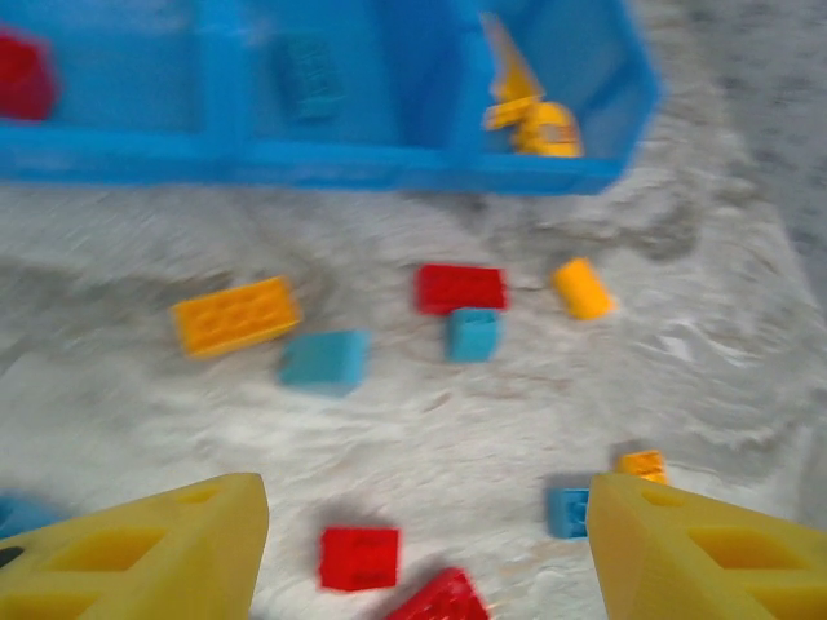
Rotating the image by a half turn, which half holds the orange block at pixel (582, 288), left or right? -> left
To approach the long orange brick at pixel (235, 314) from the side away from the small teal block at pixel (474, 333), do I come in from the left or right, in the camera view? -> left
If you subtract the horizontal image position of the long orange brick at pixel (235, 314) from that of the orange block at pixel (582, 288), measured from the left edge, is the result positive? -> yes
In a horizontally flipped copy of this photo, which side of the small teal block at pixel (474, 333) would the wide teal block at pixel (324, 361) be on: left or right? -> right
